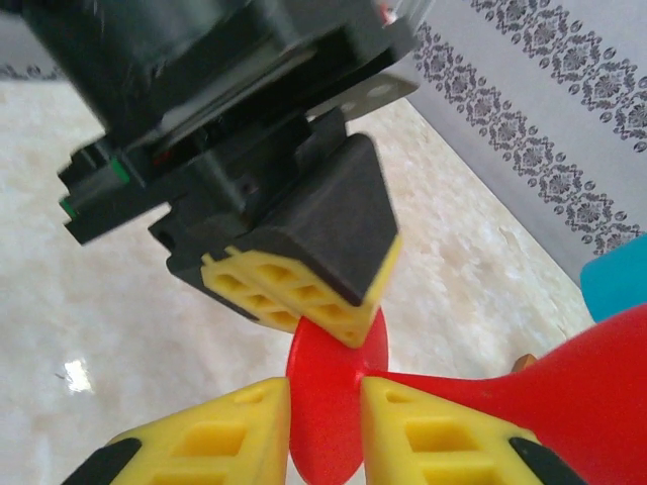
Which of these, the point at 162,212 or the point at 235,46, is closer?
the point at 235,46

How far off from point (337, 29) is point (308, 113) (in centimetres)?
3.9

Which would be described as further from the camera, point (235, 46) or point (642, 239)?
point (642, 239)

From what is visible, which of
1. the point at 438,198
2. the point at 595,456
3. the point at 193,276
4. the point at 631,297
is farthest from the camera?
the point at 438,198

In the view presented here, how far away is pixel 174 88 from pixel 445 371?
0.387 metres

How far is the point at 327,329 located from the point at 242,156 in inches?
2.49

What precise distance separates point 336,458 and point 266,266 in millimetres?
71

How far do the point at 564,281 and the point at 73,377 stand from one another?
2.027 feet

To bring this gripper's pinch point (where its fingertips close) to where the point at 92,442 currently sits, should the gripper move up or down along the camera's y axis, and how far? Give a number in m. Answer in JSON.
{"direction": "down", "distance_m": 0.089}

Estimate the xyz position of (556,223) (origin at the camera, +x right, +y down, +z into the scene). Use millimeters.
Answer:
(371, -37, 629)

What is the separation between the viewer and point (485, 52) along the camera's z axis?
2.116ft

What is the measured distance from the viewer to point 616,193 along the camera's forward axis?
1.839 ft

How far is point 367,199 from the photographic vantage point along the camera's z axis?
117 mm

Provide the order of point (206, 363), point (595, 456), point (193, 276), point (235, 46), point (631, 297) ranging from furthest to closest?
point (206, 363) → point (631, 297) → point (193, 276) → point (595, 456) → point (235, 46)

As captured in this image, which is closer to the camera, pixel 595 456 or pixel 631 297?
pixel 595 456

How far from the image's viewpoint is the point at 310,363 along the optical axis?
0.122 metres

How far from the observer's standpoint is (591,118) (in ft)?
1.838

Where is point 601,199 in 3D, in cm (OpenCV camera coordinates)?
(40.6, -6.9, 57.7)

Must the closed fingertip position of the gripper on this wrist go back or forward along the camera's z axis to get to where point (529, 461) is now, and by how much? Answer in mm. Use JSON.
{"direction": "back", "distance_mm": 35}

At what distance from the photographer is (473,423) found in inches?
2.71

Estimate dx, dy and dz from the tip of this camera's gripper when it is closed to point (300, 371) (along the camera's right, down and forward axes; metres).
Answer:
(-0.007, 0.002, 0.025)

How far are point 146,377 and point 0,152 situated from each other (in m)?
0.241

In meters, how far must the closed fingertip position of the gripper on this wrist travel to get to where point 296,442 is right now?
0.031

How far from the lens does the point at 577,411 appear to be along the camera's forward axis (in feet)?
0.323

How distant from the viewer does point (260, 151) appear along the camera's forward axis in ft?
0.307

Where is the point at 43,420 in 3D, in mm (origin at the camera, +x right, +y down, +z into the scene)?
(-175, 109, 246)

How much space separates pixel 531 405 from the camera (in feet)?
0.351
